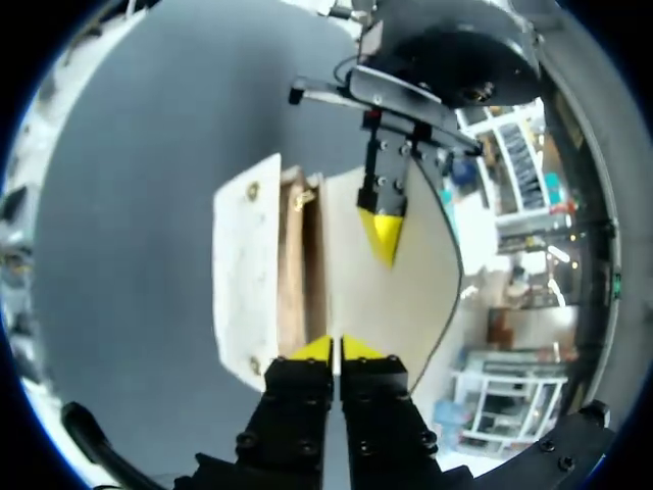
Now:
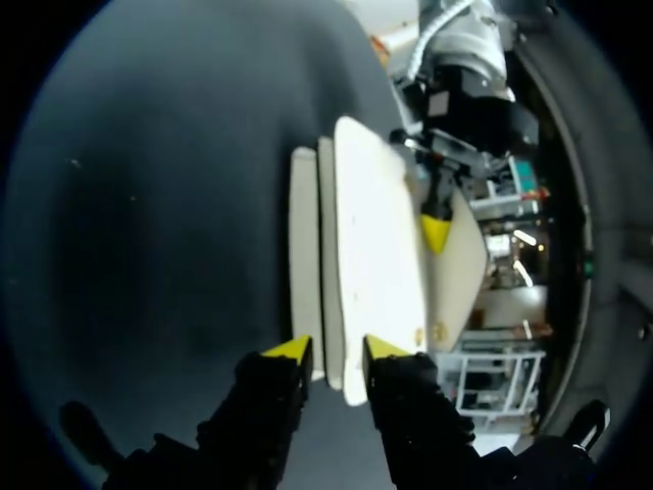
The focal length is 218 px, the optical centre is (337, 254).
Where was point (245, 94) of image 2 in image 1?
[191, 153]
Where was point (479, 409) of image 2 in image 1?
[494, 434]
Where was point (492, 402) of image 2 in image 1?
[508, 427]
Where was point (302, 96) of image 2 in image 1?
[240, 141]
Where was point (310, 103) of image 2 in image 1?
[247, 146]
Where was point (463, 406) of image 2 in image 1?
[479, 429]
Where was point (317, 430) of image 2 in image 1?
[225, 391]
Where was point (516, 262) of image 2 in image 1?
[551, 281]
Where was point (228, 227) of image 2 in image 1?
[172, 242]
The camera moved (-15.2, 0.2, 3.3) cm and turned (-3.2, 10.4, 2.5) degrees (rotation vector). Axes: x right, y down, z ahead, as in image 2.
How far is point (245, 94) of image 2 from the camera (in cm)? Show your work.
Match in image 1: (191, 153)
Lens distortion: too large to triangulate
Estimated depth ≈ 13.4 cm
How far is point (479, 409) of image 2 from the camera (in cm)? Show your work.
Match in image 1: (494, 434)
Lens distortion: too large to triangulate
Estimated depth ≈ 243.2 cm
